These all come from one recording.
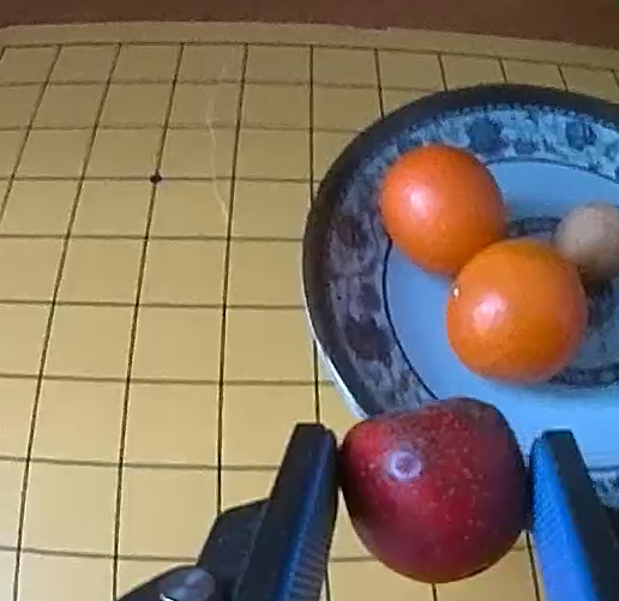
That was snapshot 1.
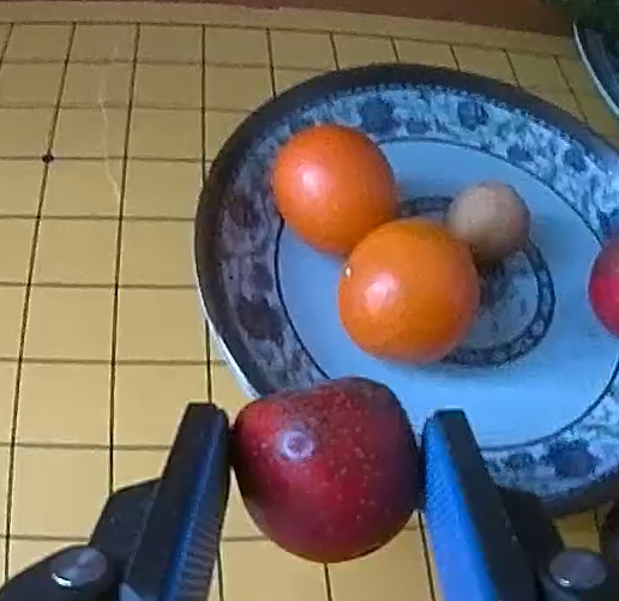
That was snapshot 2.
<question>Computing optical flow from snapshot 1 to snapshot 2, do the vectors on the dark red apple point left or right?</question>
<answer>left</answer>
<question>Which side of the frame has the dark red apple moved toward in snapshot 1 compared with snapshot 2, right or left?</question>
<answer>right</answer>
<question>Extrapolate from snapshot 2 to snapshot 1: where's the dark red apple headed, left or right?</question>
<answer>right</answer>
